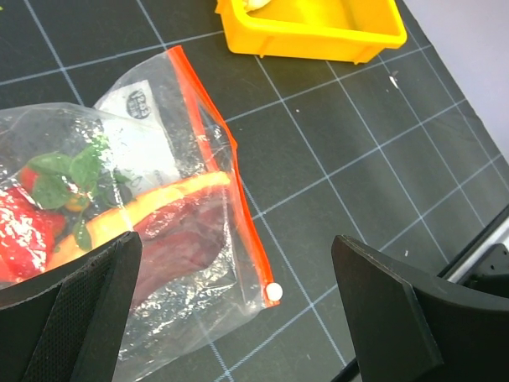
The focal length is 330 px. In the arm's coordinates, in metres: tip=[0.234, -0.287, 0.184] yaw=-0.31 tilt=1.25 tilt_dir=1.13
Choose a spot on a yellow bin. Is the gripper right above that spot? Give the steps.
Yellow bin: pixel (329, 29)
Going straight down, the gripper lands at: (182, 278)
Offset right in the picture ≈ 0.148 m
Offset up in the picture ≈ 0.283 m
Picture right, in the arm's axes = (cos(yaw), sin(yaw)) = (cos(-0.31), sin(-0.31)) = (0.952, -0.305)
Picture up, in the arm's axes = (-sin(yaw), cos(yaw)) = (0.305, 0.952)
Move = offset right * picture right + offset up * picture up = 0.148 * (0.952, -0.305) + 0.283 * (0.305, 0.952) = (0.227, 0.224) m
Target = tip + move = (0.234, -0.287) + (0.227, 0.224) = (0.461, -0.063) m
Distance to move = sqrt(0.227^2 + 0.224^2) = 0.319 m
Lined up (within 0.02 m)? 0.319 >= 0.02, so no
